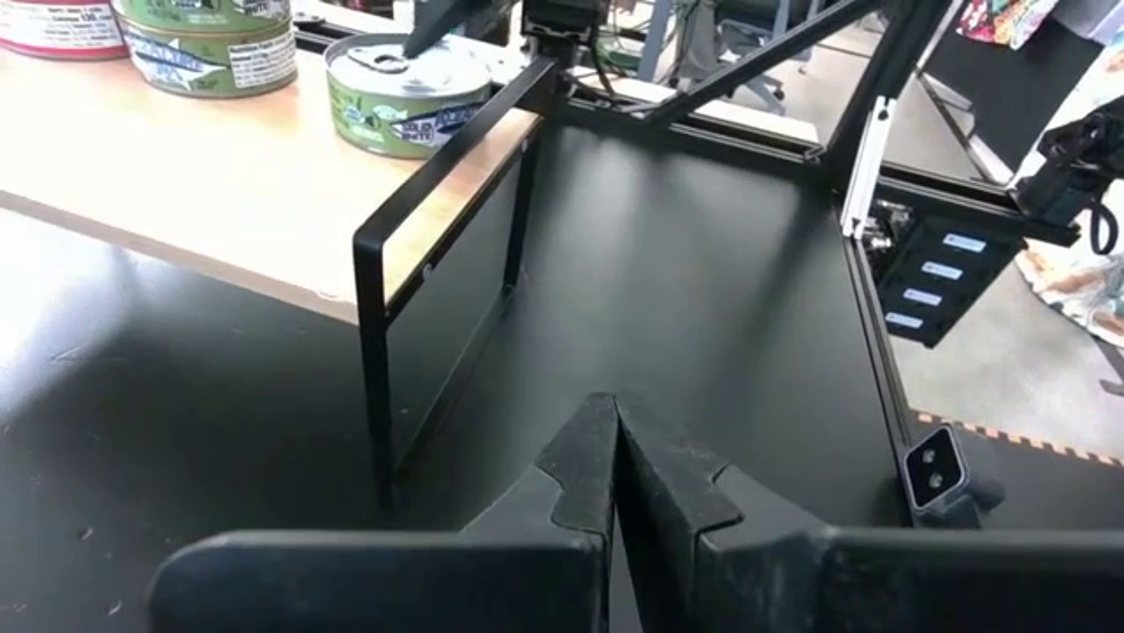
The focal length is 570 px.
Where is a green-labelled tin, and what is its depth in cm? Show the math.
Pixel: (404, 99)
Edge pixels: (331, 95), (487, 95)
Apparent span = 487 - 331 = 156 px
Actual span ≈ 7.6 cm
Distance = focal length × actual span / apparent span = 570 × 7.6 / 156 = 27.8 cm
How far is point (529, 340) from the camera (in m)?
0.415
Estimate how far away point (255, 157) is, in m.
0.268
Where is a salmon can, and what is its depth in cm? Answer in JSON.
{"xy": [60, 29], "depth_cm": 29.8}
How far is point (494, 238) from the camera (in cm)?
49.5
